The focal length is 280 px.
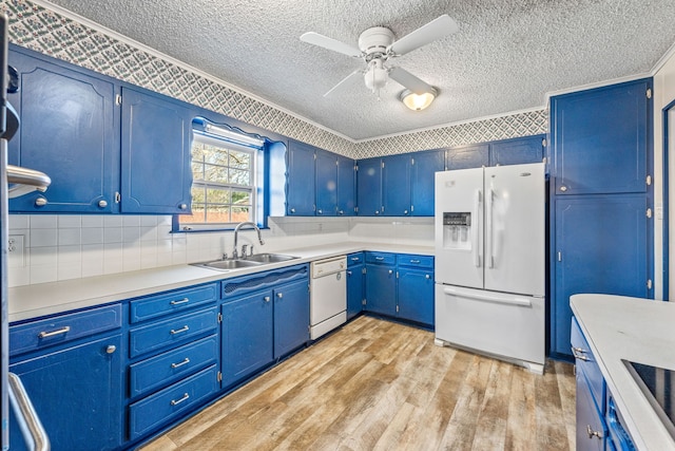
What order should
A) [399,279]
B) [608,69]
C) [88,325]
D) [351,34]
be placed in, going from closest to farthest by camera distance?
[88,325]
[351,34]
[608,69]
[399,279]

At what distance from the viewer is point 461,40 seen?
1856mm

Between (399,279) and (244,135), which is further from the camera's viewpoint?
(399,279)

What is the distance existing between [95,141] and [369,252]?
283 centimetres

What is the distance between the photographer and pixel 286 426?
1.78m

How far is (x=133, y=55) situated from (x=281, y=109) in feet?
4.42

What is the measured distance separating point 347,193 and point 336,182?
30 cm

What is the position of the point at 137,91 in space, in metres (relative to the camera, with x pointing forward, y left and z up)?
(1.84, 1.30, 0.87)

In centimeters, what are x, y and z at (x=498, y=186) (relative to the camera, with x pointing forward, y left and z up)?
(254, -144, 35)

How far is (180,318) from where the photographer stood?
176cm

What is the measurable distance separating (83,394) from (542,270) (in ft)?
10.4

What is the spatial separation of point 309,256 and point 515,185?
1978 millimetres

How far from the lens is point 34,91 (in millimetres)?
1442

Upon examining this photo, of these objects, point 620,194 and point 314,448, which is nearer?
point 314,448

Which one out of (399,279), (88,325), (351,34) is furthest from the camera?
(399,279)

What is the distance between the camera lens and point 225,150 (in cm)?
283

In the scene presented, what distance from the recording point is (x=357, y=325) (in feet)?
11.1

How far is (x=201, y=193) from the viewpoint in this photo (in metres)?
2.64

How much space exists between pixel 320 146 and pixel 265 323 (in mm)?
2236

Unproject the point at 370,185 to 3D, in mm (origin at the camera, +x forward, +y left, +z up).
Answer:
(4094, -479, 578)

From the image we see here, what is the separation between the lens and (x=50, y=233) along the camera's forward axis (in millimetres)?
1706

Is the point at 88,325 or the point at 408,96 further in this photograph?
the point at 408,96

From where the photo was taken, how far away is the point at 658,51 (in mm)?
1954
